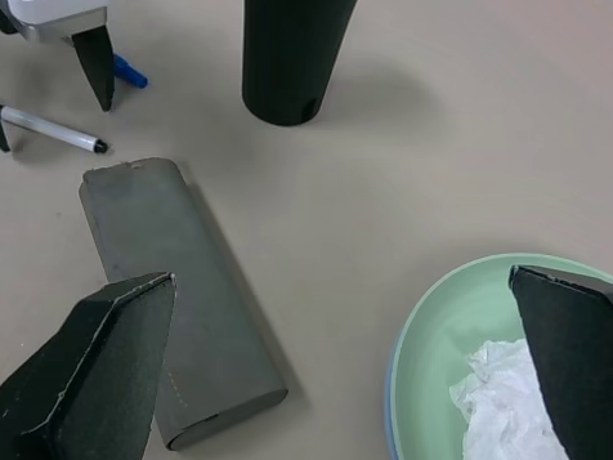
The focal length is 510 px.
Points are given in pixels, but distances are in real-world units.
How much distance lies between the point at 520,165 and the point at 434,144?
2.73 inches

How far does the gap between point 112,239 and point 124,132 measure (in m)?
0.108

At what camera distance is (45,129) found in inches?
12.60

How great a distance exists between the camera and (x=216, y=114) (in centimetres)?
36.5

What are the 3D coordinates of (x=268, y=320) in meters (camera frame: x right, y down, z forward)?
(-0.021, 0.049, 0.274)

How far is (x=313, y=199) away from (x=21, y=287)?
0.589ft

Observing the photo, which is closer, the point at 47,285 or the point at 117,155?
the point at 47,285

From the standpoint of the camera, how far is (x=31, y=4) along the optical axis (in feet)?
0.663

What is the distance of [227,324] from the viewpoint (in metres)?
0.251

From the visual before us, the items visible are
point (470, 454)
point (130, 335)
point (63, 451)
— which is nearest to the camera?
point (63, 451)

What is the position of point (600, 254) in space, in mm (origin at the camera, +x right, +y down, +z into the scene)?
(203, 17, 357)

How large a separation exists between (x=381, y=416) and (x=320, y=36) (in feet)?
0.740

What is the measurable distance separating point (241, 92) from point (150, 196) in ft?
0.451

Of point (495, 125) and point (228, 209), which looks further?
point (495, 125)

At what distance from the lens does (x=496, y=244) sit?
34.3 cm

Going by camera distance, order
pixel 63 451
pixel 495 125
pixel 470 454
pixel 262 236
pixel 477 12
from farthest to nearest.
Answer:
pixel 477 12 > pixel 495 125 > pixel 262 236 > pixel 470 454 > pixel 63 451

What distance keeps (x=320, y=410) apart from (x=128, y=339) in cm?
19.2

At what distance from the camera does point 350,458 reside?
0.792ft

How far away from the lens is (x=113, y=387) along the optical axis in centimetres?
7.2

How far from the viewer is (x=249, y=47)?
0.337 metres

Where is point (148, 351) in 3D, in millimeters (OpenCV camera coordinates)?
(-28, 22, 89)

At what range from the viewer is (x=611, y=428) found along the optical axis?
7.5 cm

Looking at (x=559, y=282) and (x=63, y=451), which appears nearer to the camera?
(x=63, y=451)
